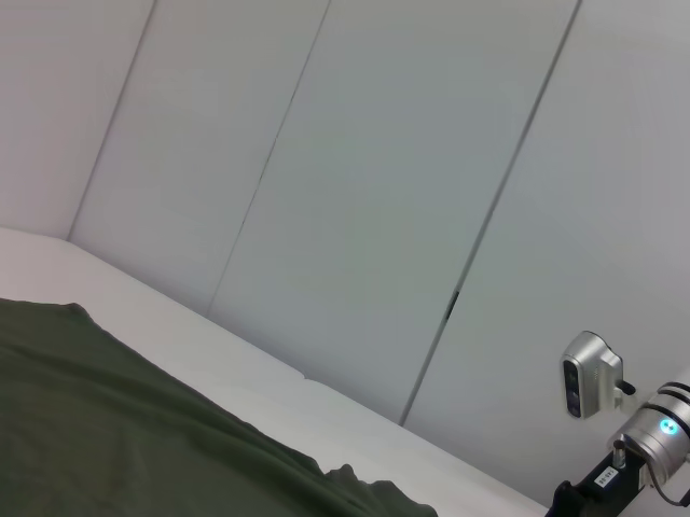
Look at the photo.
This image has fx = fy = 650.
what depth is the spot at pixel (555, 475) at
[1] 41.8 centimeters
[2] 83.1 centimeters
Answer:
[2] 83.1 centimeters
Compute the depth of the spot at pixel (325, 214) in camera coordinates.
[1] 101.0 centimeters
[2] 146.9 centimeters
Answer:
[1] 101.0 centimeters
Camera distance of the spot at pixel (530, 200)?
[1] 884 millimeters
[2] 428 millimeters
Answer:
[1] 884 millimeters
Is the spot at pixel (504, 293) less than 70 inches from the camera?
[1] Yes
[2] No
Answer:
[1] Yes
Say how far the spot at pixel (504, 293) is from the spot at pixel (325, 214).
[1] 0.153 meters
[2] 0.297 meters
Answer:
[2] 0.297 meters
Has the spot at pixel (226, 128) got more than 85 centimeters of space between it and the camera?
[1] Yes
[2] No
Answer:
[1] Yes
